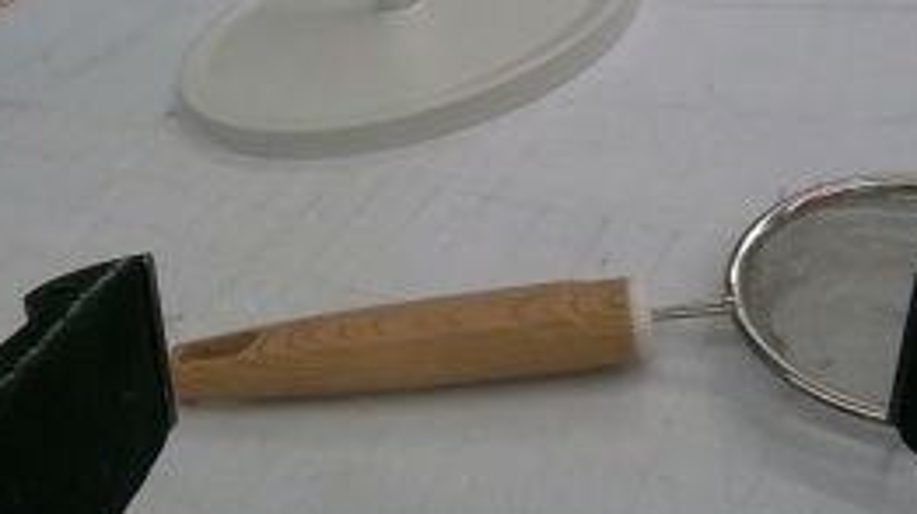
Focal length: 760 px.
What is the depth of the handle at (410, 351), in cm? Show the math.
Physical size ≈ 1.9 cm
Edge pixels: (405, 303), (414, 386)
Apparent size = √((414 − 405)² + (386 − 303)²) = 83 px
Distance = focal length × physical size / apparent size = 760 × 1.9 / 83 = 17.4 cm
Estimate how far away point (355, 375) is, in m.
0.17
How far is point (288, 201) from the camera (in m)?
0.26
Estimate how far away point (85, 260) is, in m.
0.26
